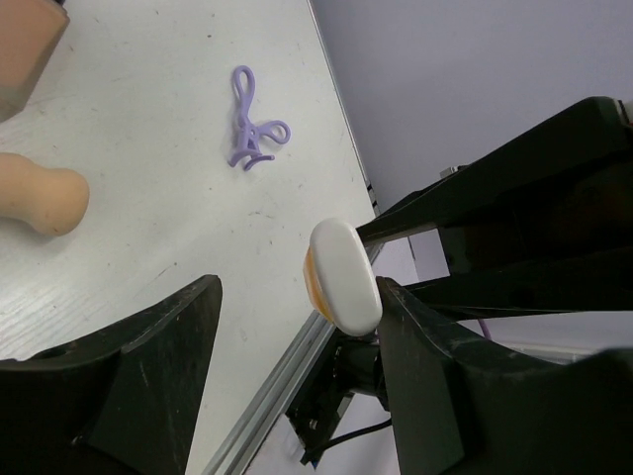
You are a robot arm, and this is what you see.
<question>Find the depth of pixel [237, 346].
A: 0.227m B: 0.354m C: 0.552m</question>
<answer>B</answer>
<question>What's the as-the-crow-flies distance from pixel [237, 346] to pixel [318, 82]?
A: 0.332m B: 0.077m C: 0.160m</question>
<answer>A</answer>
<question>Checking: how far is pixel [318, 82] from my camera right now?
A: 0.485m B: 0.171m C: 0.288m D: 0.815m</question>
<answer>A</answer>
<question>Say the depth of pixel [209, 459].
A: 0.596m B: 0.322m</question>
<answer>B</answer>
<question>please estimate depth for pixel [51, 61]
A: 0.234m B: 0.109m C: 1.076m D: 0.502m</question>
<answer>A</answer>
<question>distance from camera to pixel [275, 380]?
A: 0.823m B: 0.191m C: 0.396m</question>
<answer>C</answer>
